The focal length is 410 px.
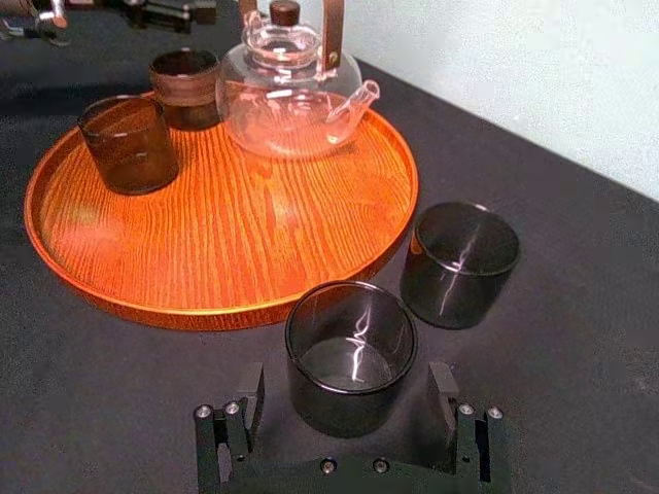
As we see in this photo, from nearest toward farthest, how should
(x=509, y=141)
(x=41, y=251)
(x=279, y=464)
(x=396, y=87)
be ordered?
(x=279, y=464) < (x=41, y=251) < (x=509, y=141) < (x=396, y=87)

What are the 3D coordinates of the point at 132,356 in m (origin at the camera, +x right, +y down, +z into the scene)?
(-0.123, 0.064, 0.248)

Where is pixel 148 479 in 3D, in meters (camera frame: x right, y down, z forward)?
(-0.092, 0.114, 0.202)

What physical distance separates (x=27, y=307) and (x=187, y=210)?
0.130 meters

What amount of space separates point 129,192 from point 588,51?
0.425m

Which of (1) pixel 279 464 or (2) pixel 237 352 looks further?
(2) pixel 237 352

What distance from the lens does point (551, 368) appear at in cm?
25.1

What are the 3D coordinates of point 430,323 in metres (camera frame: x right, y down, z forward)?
(0.066, 0.047, 0.271)

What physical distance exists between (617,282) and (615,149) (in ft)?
0.517

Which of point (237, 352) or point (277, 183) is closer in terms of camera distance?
point (237, 352)

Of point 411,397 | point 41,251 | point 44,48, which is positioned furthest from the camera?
point 44,48

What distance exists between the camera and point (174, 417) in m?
0.224

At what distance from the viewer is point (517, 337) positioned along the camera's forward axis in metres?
0.266

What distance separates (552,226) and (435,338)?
160 mm

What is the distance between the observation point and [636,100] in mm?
352

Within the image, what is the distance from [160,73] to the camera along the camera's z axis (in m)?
0.408

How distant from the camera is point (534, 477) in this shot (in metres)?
0.209

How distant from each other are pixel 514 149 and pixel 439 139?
3.03 inches

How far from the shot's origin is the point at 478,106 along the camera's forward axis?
0.473 metres

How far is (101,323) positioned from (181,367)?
0.220ft

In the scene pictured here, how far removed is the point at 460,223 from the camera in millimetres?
286

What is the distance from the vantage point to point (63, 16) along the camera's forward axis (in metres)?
0.332

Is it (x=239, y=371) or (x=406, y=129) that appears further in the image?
(x=406, y=129)
